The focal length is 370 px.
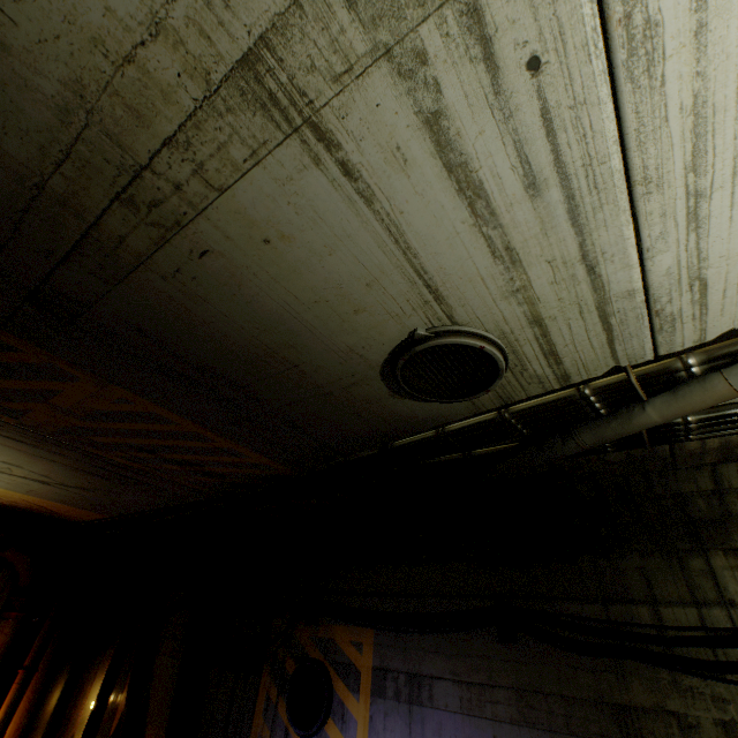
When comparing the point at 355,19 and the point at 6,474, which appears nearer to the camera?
the point at 355,19

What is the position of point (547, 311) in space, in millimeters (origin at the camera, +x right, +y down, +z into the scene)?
(1066, -341, 2207)

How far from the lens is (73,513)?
8.05 meters

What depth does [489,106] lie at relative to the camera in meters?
1.40

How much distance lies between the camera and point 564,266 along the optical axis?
1943 millimetres

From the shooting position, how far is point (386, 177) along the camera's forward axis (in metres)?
1.64

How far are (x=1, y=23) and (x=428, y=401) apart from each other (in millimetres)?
2983

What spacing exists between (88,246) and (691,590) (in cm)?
571

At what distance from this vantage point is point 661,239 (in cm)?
177

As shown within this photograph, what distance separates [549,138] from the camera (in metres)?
1.47

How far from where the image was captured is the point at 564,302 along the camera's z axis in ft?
7.02

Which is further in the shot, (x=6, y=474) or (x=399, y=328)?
(x=6, y=474)

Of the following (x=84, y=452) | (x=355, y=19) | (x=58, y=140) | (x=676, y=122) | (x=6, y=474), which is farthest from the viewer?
(x=6, y=474)

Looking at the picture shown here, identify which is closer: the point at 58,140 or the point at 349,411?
the point at 58,140

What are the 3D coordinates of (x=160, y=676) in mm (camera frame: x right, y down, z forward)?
(-3953, 5836, 7008)

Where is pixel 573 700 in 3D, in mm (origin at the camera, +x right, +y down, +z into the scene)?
(2028, 3285, 3656)

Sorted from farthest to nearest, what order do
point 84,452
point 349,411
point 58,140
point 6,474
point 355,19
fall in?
point 6,474, point 84,452, point 349,411, point 58,140, point 355,19

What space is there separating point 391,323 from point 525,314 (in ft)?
2.68

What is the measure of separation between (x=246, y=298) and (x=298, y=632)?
578 centimetres

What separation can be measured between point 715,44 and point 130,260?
107 inches

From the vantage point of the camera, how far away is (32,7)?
4.17ft

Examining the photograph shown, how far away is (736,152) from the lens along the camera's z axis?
4.77 feet

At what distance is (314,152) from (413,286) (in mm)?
865
